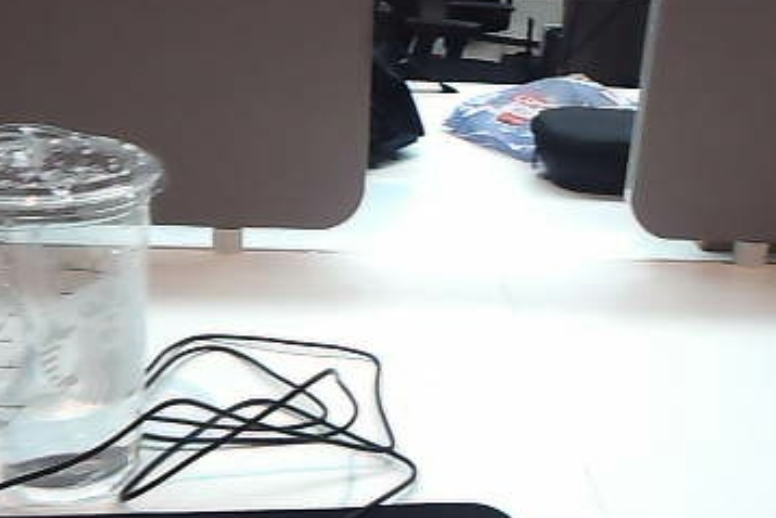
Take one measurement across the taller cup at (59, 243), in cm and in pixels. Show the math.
Physical size ≈ 14.0 cm
Edges: (25, 125), (114, 431)
Apparent size = √((114 − 25)² + (431 − 125)²) = 319 px
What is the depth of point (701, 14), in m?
0.69
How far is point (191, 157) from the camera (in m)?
0.70
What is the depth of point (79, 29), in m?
0.66
